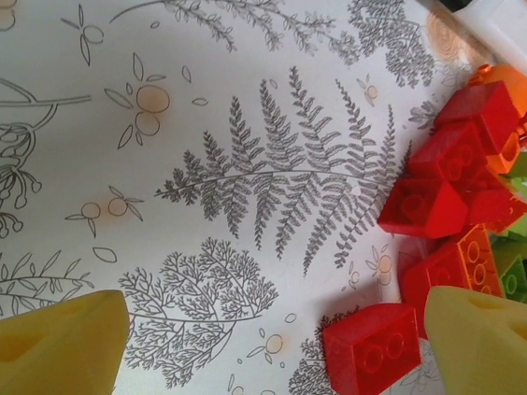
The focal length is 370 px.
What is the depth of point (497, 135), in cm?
22.4
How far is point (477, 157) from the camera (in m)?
0.23
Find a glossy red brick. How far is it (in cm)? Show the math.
Position in the image: (485, 105)
Edges: (453, 95), (514, 129)
Apparent span = √((514 - 453)² + (129 - 95)²) = 70 px
Actual span ≈ 4.4 cm
Depth = focal length · actual span / apparent span = 370 · 4.4 / 70 = 23.3 cm
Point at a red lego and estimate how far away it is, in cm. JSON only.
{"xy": [371, 347], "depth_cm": 17.2}
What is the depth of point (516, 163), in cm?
27.3
